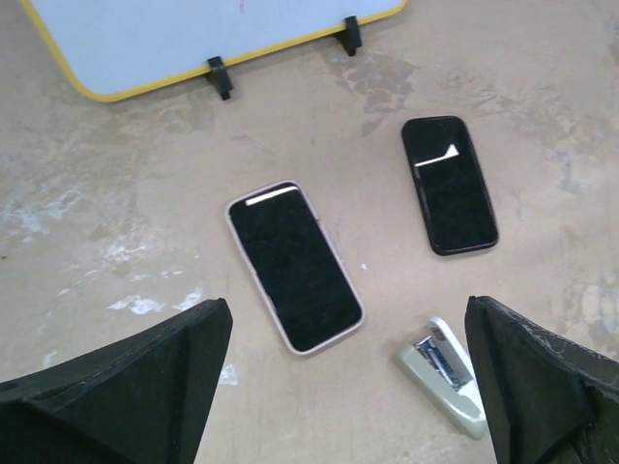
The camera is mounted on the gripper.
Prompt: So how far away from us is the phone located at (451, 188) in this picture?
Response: Roughly 17.0 in.

